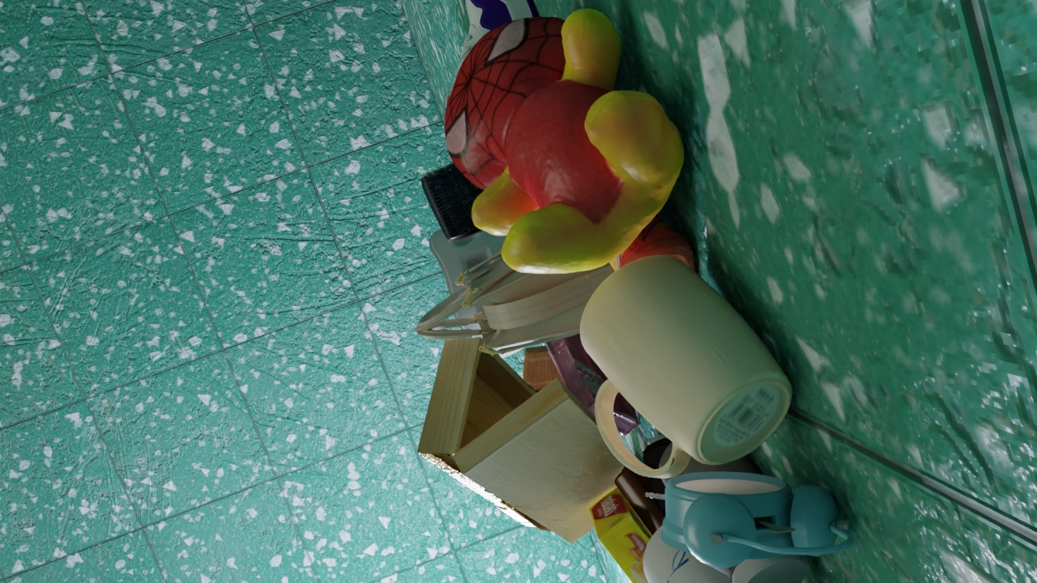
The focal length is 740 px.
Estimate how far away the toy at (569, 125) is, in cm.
47.9
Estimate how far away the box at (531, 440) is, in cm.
77.8
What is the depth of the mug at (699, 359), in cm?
42.2
